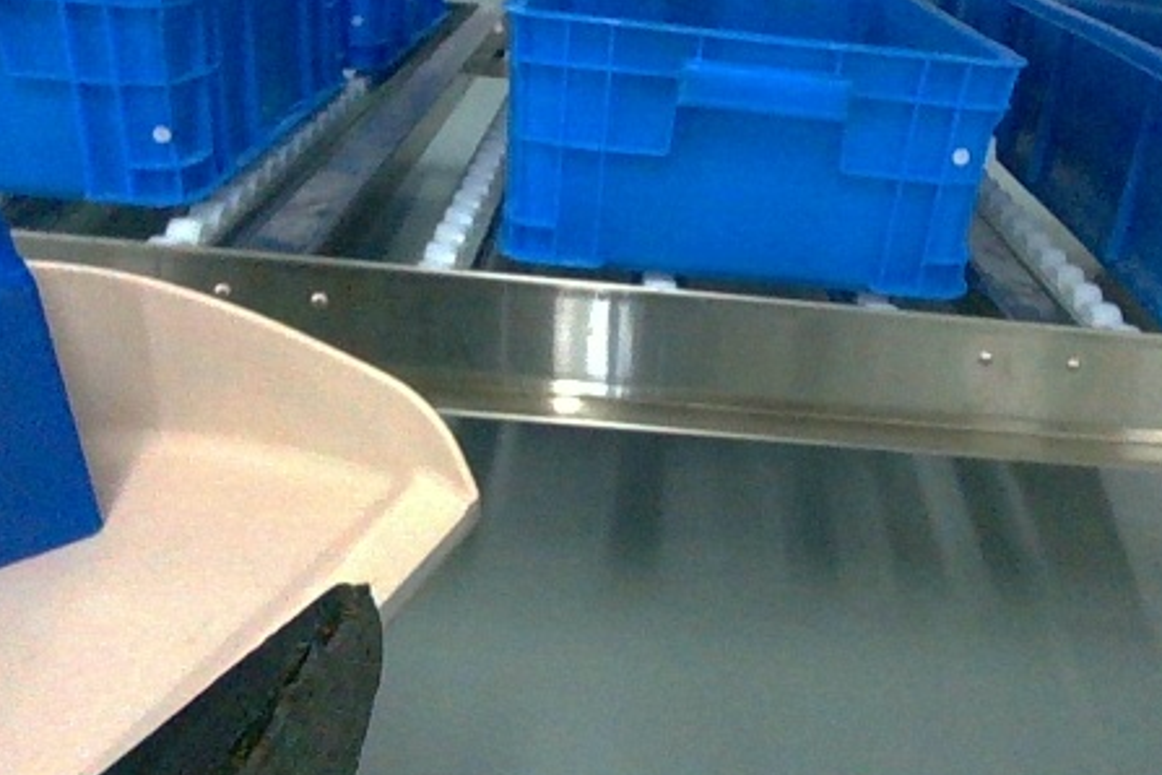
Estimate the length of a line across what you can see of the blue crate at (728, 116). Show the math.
Physical size ≈ 29.4 cm
Endpoints: (510, 97), (989, 140)
Size in pixels = √((989 − 510)² + (140 − 97)²) = 481 px
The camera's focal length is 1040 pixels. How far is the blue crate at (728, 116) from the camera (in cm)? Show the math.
Distance from the camera = focal length × physical size ÷ size in pixels = 1040 × 29.4 ÷ 481 = 63.6 cm
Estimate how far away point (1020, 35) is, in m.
1.007
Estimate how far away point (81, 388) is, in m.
0.309
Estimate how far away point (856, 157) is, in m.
0.658
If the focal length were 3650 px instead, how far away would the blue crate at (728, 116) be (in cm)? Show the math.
Distance from the camera = focal length × physical size ÷ size in pixels = 3650 × 29.4 ÷ 481 = 223.1 cm
